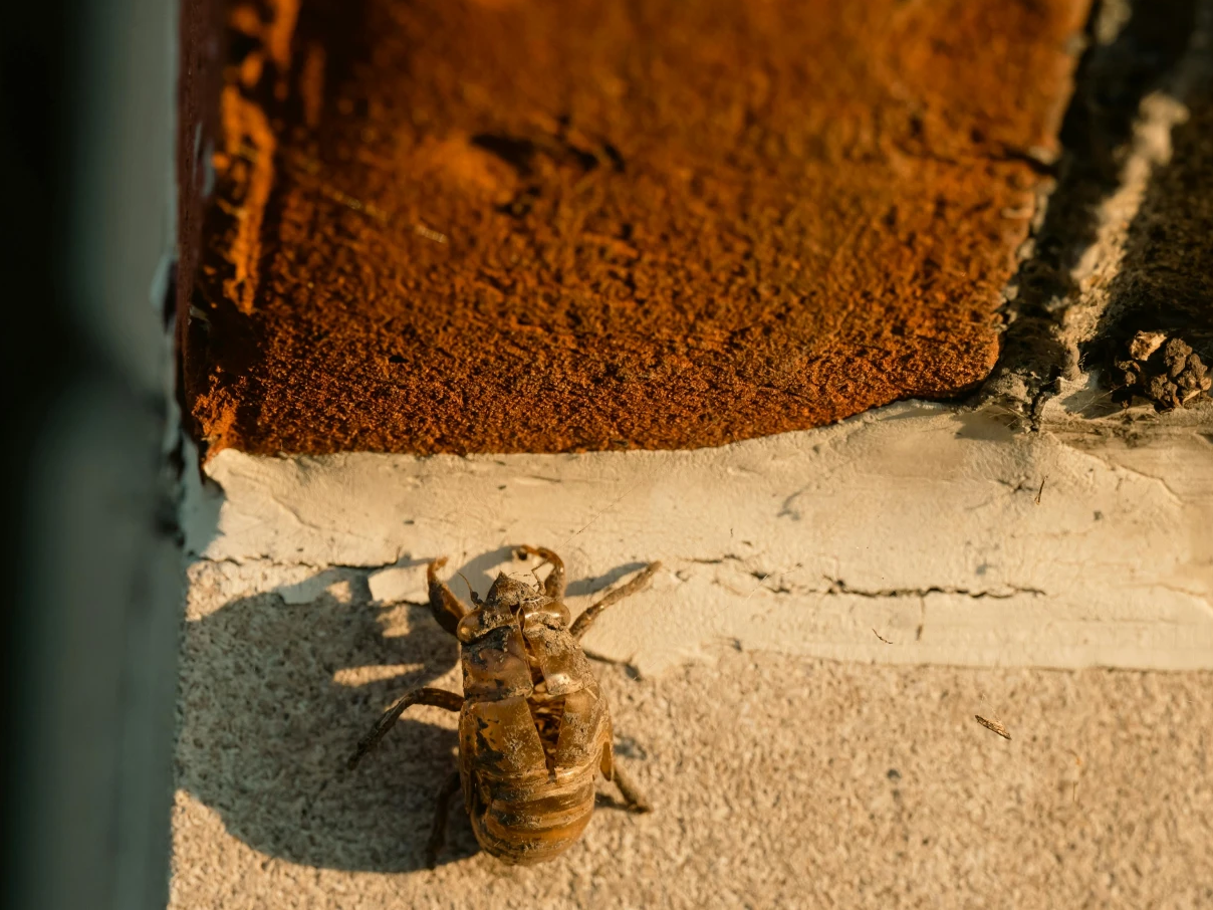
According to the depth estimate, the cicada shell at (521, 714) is 16 centimeters from the camera.
